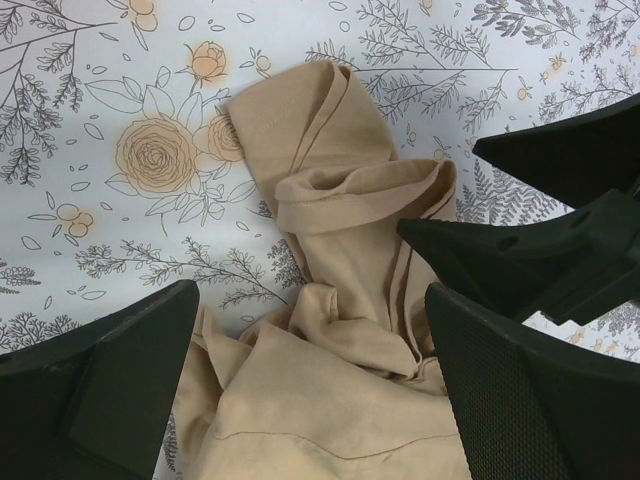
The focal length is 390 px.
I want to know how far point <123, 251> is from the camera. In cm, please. 20.7 centimetres.
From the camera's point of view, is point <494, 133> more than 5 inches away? Yes.
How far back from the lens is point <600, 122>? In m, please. 0.189 metres.
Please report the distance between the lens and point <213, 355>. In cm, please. 20.4 centimetres.
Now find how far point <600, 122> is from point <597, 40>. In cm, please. 18.8 centimetres.
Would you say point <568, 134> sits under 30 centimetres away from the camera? Yes.
